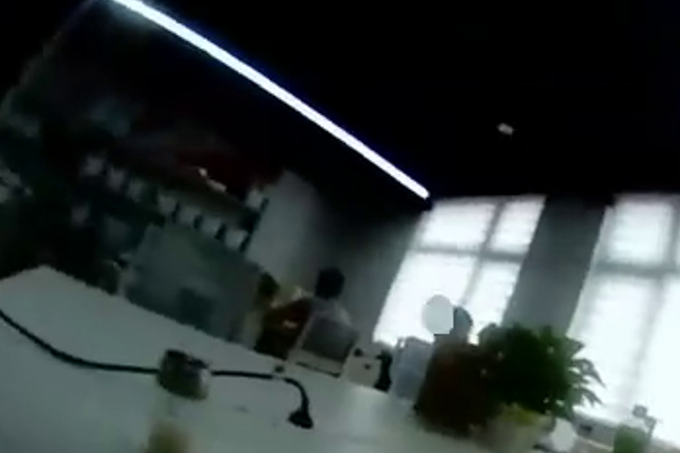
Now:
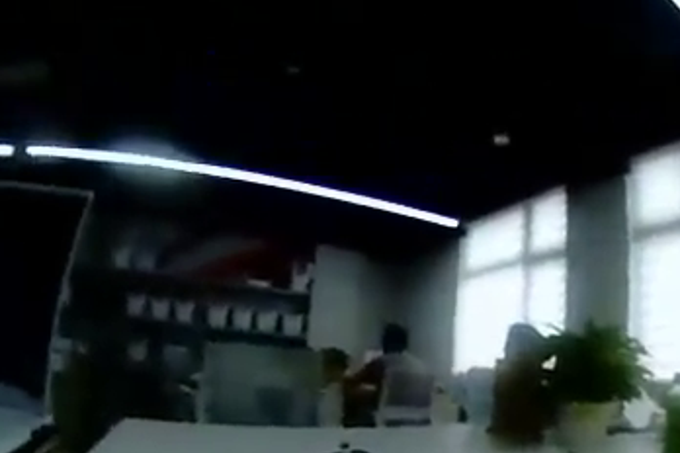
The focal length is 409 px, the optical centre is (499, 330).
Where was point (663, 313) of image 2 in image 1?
[603, 350]
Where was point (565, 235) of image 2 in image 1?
[529, 243]
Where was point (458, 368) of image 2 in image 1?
[380, 336]
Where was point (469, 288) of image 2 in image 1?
[417, 262]
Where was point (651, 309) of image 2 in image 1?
[592, 342]
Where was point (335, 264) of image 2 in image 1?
[293, 194]
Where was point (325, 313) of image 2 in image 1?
[268, 238]
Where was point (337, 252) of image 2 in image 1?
[299, 183]
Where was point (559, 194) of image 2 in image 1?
[537, 203]
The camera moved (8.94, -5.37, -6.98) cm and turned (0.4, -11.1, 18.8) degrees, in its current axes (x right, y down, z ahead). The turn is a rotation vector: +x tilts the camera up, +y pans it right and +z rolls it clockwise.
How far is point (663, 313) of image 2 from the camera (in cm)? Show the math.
In image 1: (603, 350)
Lens distortion: too large to triangulate
Estimated depth: about 271.5 cm
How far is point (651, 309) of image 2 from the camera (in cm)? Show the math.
In image 1: (592, 342)
Lens distortion: too large to triangulate
Estimated depth: about 279.7 cm
